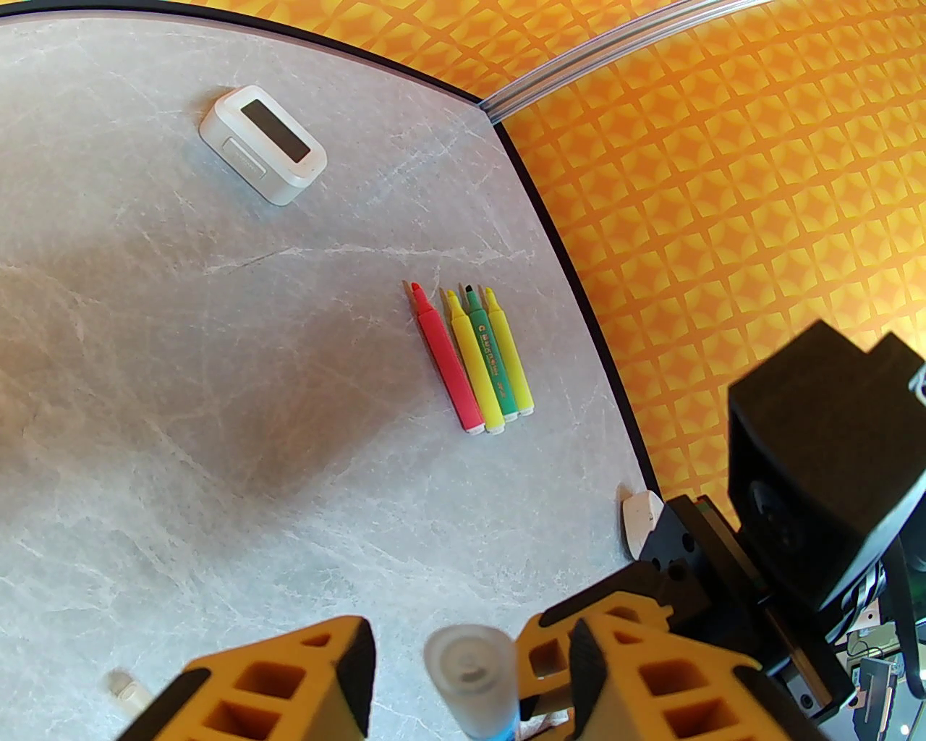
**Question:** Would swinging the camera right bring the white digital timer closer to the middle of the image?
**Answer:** no

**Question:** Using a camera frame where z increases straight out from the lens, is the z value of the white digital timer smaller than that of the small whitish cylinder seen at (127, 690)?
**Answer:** no

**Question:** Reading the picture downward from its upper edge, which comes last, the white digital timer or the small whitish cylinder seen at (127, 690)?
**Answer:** the small whitish cylinder

